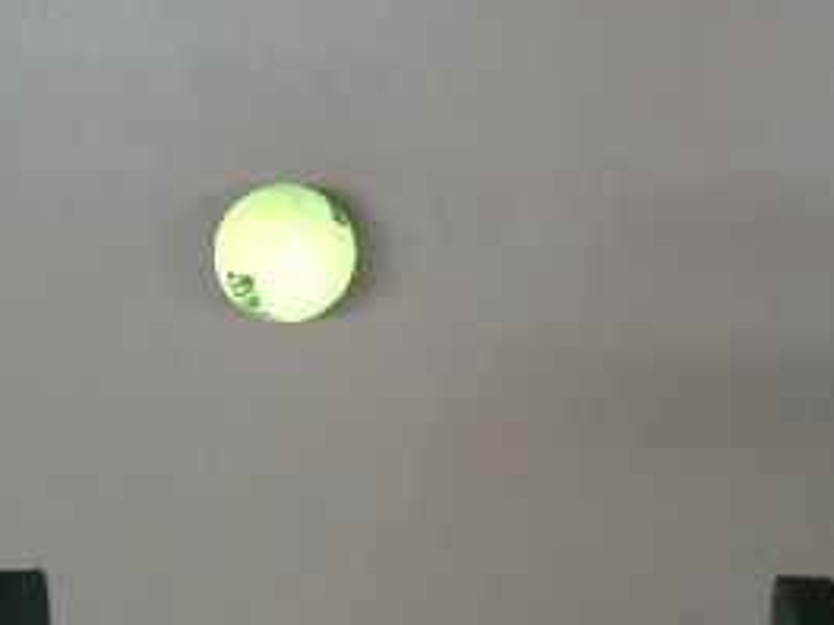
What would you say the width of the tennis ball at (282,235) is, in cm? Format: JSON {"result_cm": 7}
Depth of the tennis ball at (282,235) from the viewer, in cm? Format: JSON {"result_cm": 59}
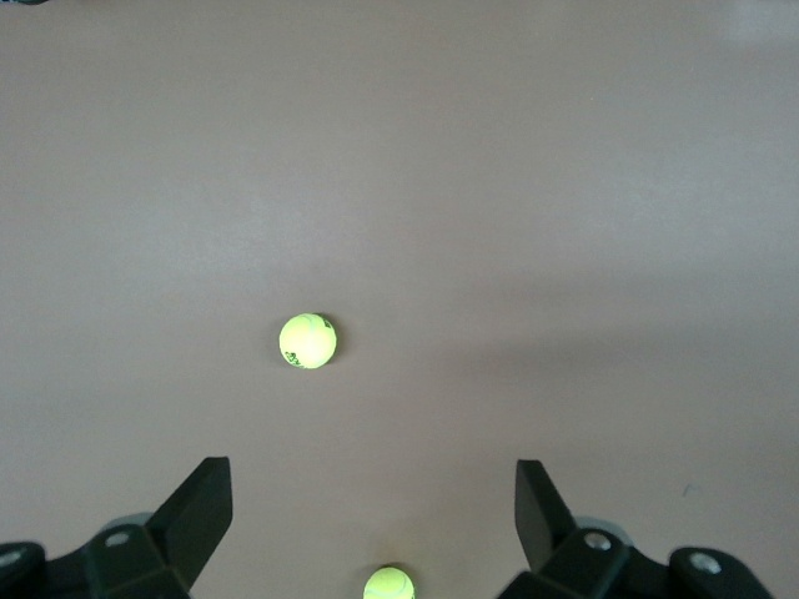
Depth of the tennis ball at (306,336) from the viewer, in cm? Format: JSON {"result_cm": 58}
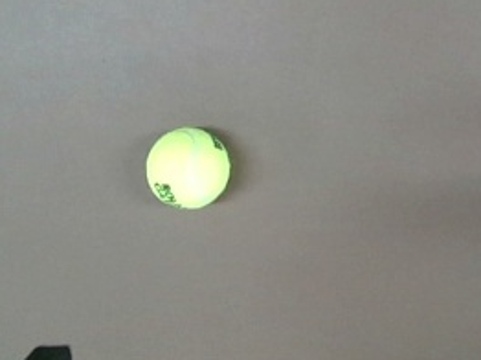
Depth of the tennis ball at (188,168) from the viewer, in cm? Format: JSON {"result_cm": 58}
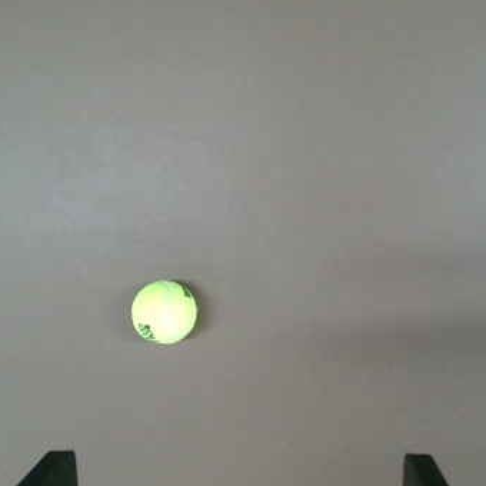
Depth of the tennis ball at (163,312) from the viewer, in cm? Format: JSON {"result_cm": 58}
